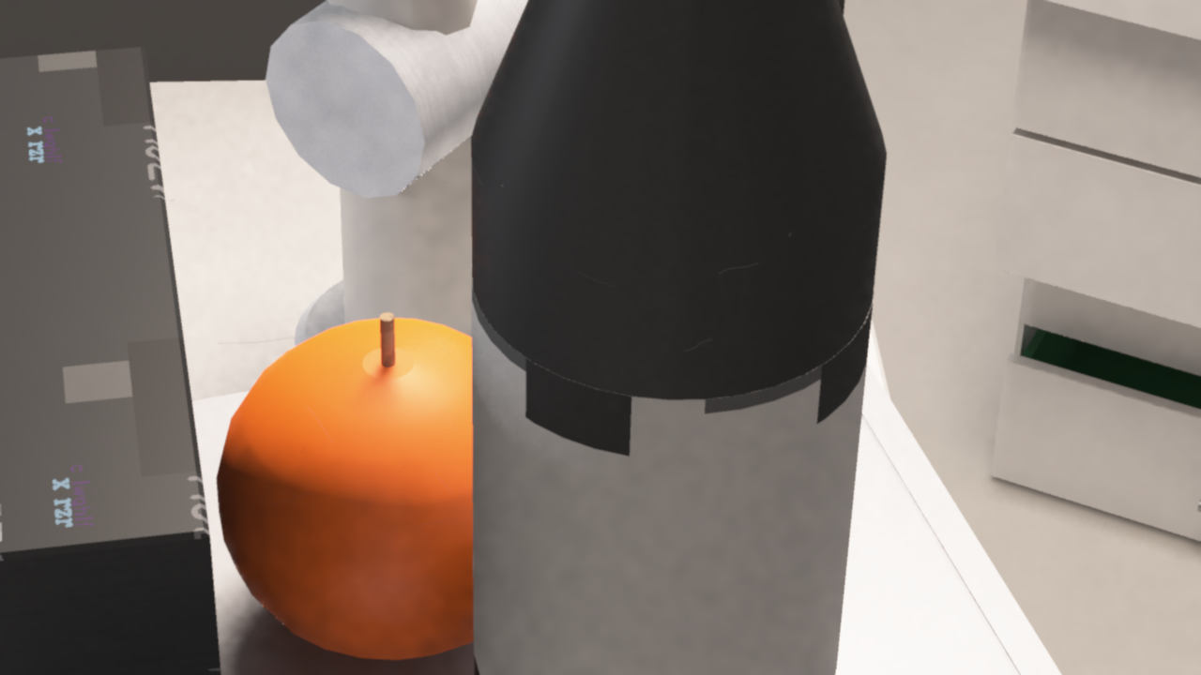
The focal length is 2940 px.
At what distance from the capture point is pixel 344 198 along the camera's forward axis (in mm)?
1036

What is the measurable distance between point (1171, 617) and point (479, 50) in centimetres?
153.9

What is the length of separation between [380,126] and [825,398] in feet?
1.881

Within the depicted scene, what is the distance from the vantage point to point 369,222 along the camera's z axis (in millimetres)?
1030

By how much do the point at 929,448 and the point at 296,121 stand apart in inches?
63.89

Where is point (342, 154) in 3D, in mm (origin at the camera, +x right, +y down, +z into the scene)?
(-88, -62, 1003)

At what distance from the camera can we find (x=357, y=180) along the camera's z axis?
1005mm

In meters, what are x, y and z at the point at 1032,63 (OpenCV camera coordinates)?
(0.321, -0.204, 2.189)

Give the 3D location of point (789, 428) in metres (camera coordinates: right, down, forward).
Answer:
(0.027, 0.013, 0.425)

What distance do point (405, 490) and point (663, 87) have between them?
0.422ft

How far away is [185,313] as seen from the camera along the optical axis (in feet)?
3.761

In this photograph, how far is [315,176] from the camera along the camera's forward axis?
1222 millimetres

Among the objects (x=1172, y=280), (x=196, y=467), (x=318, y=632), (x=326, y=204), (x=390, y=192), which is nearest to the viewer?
(x=196, y=467)

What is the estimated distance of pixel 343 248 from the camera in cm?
105.2

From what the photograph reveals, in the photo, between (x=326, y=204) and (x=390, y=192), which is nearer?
(x=390, y=192)

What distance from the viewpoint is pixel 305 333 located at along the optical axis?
3.547 ft

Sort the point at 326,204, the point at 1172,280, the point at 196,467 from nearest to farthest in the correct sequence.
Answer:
the point at 196,467, the point at 326,204, the point at 1172,280

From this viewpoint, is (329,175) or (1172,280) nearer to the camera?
(329,175)

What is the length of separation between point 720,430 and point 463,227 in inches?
24.55

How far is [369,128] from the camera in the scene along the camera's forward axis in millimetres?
988

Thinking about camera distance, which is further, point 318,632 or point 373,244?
point 373,244

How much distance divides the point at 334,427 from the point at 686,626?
8.9cm

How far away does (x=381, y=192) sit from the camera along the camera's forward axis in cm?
100.1
